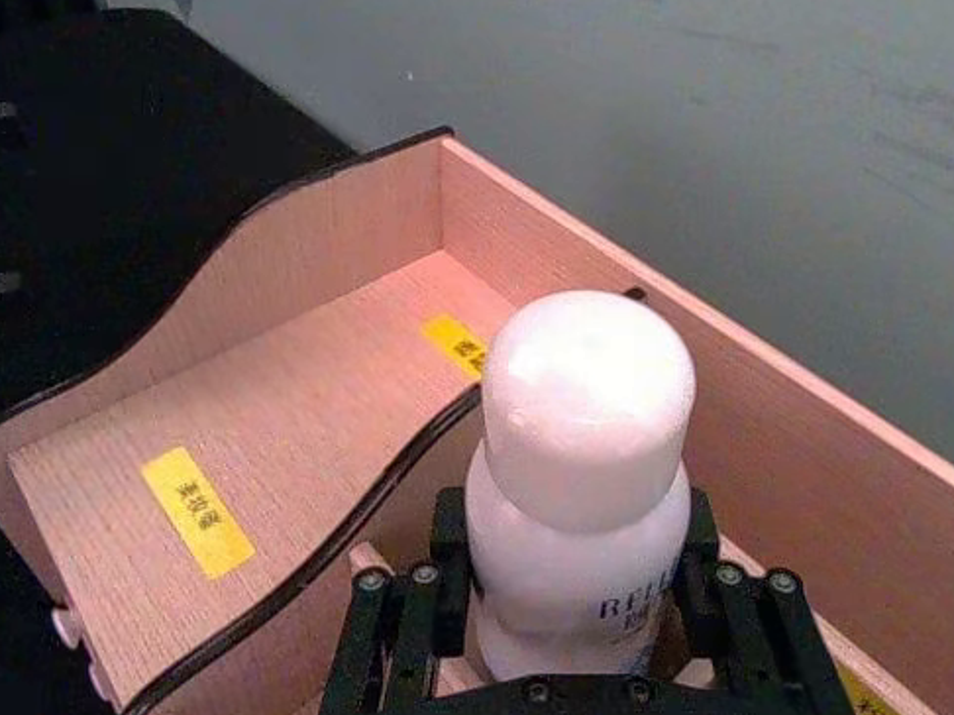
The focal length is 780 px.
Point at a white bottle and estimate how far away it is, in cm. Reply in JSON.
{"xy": [576, 484], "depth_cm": 11.8}
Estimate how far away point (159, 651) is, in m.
0.197
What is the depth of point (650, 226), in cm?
37.4
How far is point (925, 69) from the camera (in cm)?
24.9
